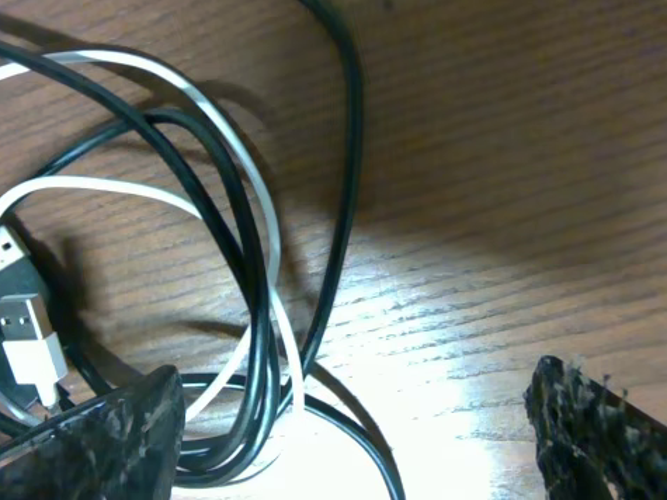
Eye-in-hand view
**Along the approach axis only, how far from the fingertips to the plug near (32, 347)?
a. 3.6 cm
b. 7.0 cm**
a. 3.6 cm

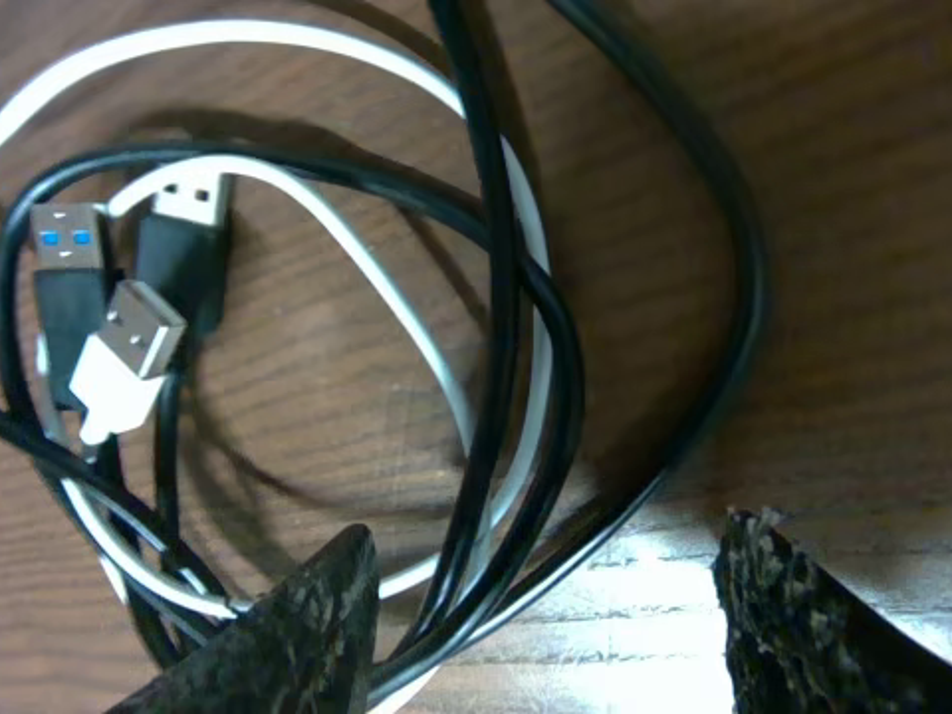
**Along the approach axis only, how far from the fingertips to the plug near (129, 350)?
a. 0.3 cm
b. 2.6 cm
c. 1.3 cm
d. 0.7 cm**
b. 2.6 cm

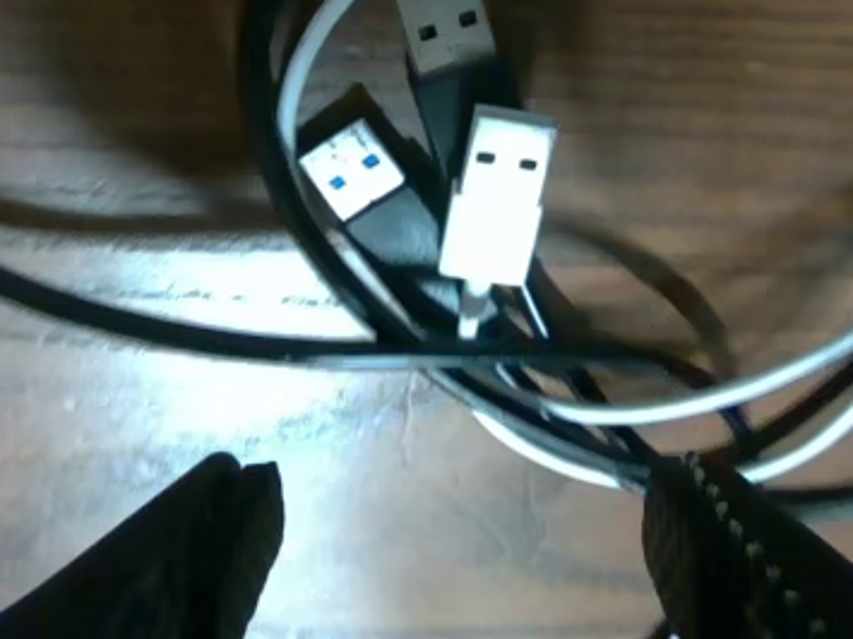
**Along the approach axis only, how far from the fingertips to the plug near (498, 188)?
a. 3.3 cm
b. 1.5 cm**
a. 3.3 cm

